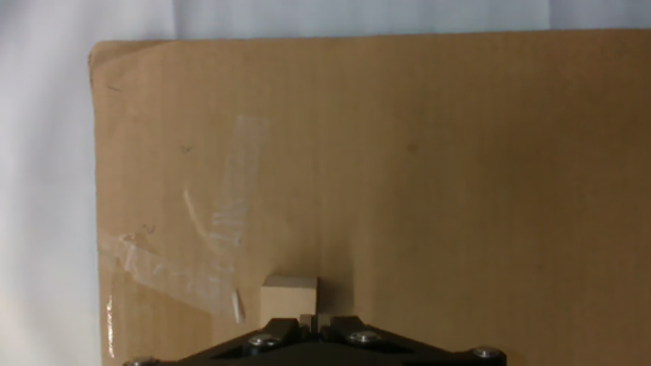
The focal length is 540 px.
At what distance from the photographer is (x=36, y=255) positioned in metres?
0.322

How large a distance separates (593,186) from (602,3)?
0.107 m

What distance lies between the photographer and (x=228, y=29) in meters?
0.318

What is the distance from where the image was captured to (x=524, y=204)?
313 millimetres

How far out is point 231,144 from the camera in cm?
31.4

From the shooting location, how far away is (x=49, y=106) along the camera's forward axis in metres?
0.320

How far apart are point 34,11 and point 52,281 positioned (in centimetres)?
15.9

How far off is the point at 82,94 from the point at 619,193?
31.6 cm

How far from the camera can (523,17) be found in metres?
0.315

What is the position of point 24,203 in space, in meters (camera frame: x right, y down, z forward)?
(-0.177, 0.012, 0.321)

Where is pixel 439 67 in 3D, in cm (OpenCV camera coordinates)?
(6.5, -6.6, 31.2)

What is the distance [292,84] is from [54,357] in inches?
8.41

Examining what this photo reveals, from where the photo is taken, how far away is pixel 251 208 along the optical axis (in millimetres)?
315

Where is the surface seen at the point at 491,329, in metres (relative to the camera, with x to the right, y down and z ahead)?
(0.096, 0.085, 0.316)

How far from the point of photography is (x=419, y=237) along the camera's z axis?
315mm

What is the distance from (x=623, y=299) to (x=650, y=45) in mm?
146

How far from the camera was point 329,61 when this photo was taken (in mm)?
313

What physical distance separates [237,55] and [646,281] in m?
0.269
